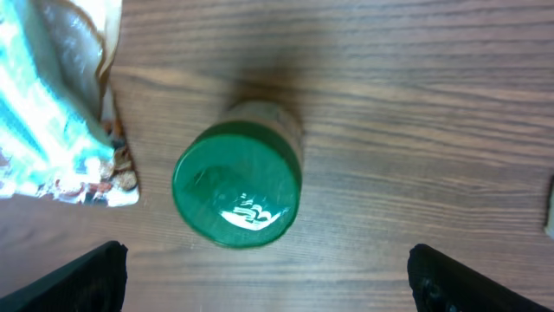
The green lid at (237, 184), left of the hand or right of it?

Left

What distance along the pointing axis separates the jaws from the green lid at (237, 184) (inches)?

1.8 in

